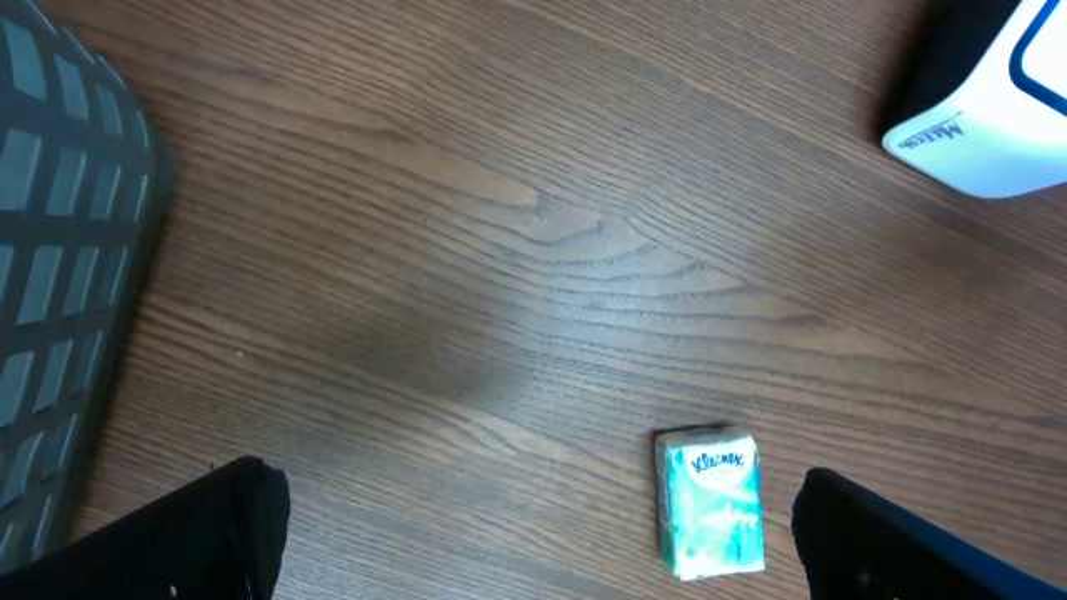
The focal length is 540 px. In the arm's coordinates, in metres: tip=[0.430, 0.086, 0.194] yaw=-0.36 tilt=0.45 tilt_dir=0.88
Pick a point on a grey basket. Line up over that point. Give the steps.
Grey basket: at (87, 177)
Where the gripper would land: (477, 351)
Offset right in the image ≈ -0.139 m
Offset up in the image ≈ 0.073 m
Image right, in the arm's axes = (cos(yaw), sin(yaw)) = (cos(-0.36), sin(-0.36)) = (0.936, -0.352)
Image up, in the arm's axes = (-sin(yaw), cos(yaw)) = (0.352, 0.936)
Move = offset right · image right + offset up · image up = -0.139 · (0.936, -0.352) + 0.073 · (0.352, 0.936) = (-0.104, 0.117) m
Goal = tip + move = (0.430, 0.086) + (-0.104, 0.117) = (0.326, 0.203) m
Distance to move = √((-0.104)² + 0.117²) = 0.157 m
Lined up already (within 0.02 m)? 0.157 ≥ 0.02, so no
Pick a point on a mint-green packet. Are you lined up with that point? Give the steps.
Mint-green packet: at (706, 457)
Where the gripper would land: (477, 351)
Offset right in the image ≈ 0.119 m
Offset up in the image ≈ -0.054 m
Image right, in the arm's axes = (cos(yaw), sin(yaw)) = (cos(-0.36), sin(-0.36)) = (0.936, -0.352)
Image up, in the arm's axes = (-sin(yaw), cos(yaw)) = (0.352, 0.936)
Move = offset right · image right + offset up · image up = 0.119 · (0.936, -0.352) + (-0.054) · (0.352, 0.936) = (0.092, -0.092) m
Goal = tip + move = (0.430, 0.086) + (0.092, -0.092) = (0.522, -0.006) m
Distance to move = √(0.092² + (-0.092)²) = 0.130 m
Lined up (within 0.02 m)? 0.130 ≥ 0.02, so no
